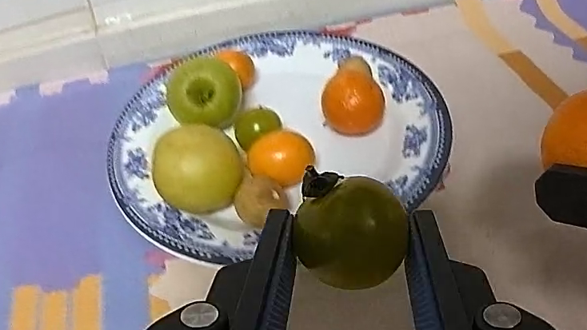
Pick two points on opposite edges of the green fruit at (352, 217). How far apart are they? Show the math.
Physical size: about 2.7 cm
Edges: (341, 287), (360, 176)
Size in pixels = sqrt((360 - 341)^2 + (287 - 176)^2) = 113 px
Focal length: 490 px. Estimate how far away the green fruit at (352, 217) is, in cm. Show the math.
Depth = focal length * physical size / size in pixels = 490 * 2.7 / 113 = 11.7 cm
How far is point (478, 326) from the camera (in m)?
0.076
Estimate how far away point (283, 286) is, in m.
0.097
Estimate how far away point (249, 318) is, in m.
0.080
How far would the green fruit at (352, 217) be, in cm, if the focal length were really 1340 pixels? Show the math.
Depth = focal length * physical size / size in pixels = 1340 * 2.7 / 113 = 32.0 cm
